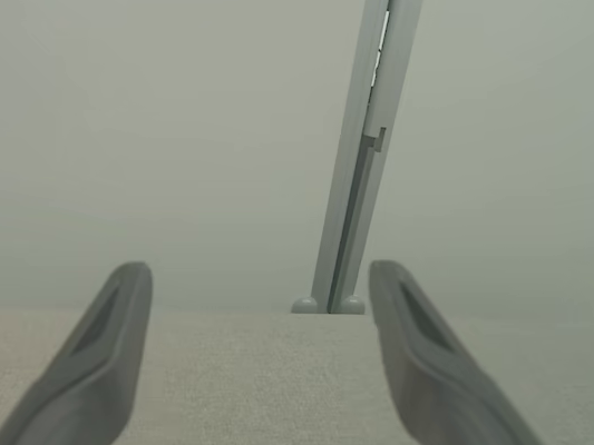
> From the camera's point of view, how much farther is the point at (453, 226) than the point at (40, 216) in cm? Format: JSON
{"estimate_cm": 13.7}
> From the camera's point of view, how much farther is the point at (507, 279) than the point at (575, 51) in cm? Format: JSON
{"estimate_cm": 12.3}
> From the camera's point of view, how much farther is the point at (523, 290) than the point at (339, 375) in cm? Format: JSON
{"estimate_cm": 49.3}
